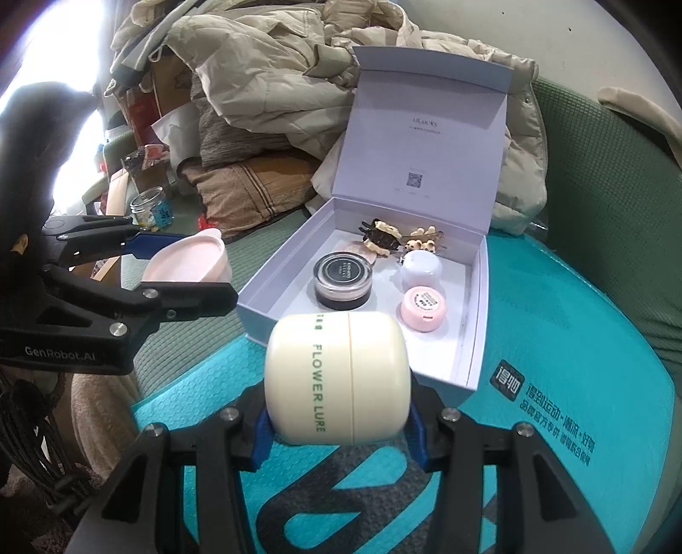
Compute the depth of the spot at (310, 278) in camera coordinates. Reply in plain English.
The camera sees the spot at (310, 278) at a depth of 31.7 centimeters.
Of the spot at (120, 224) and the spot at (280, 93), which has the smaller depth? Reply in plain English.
Of the spot at (120, 224) and the spot at (280, 93), the lower depth value goes to the spot at (120, 224).
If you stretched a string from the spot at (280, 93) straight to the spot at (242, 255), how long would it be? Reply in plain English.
The straight-line distance between the spot at (280, 93) and the spot at (242, 255) is 25.0 centimeters.
